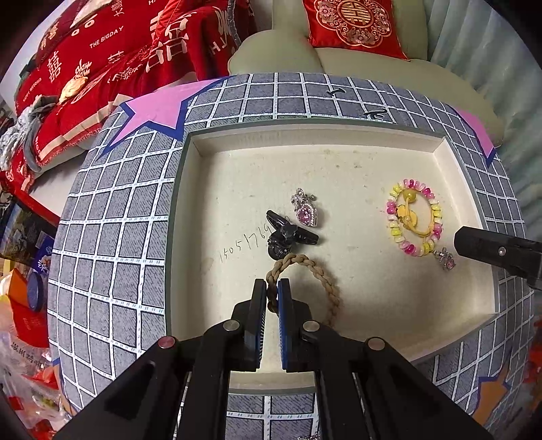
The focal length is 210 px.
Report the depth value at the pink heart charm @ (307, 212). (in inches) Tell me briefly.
Roughly 6.3 inches from the viewpoint.
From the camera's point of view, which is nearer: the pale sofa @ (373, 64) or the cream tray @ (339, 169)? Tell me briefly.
Should be the cream tray.
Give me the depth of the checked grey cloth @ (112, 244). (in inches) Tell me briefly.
Depth: 6.8 inches.
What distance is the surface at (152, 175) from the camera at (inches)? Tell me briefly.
Roughly 7.8 inches from the viewpoint.
